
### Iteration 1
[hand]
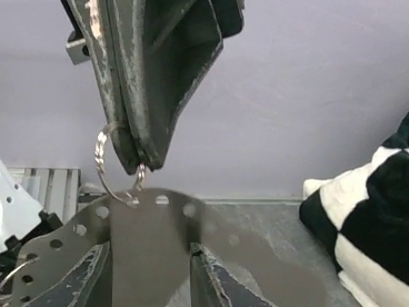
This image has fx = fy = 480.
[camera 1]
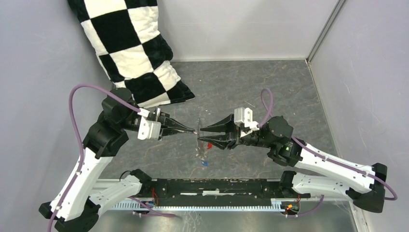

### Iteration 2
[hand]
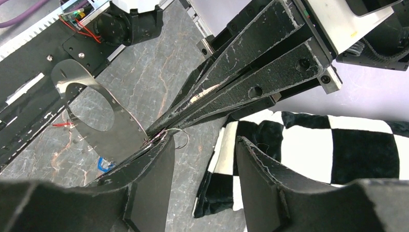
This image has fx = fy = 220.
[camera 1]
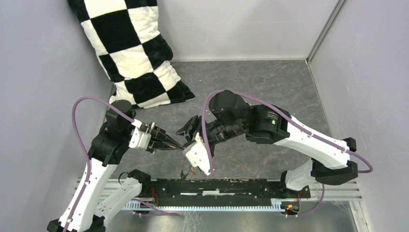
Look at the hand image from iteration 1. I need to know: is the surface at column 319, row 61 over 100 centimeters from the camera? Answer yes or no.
No

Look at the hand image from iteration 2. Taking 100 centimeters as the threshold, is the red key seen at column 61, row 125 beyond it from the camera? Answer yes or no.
No

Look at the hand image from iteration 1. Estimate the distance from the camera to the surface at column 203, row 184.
85.8 centimeters or so.

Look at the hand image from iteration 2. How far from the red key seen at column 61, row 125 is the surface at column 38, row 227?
Roughly 45.5 centimeters.

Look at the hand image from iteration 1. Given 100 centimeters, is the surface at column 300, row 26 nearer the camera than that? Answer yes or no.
Yes

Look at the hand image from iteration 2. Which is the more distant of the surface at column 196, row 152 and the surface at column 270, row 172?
The surface at column 196, row 152 is more distant.

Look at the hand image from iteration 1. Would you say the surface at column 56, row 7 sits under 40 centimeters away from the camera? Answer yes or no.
No

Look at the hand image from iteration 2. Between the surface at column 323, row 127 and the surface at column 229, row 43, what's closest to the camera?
The closer one is the surface at column 229, row 43.

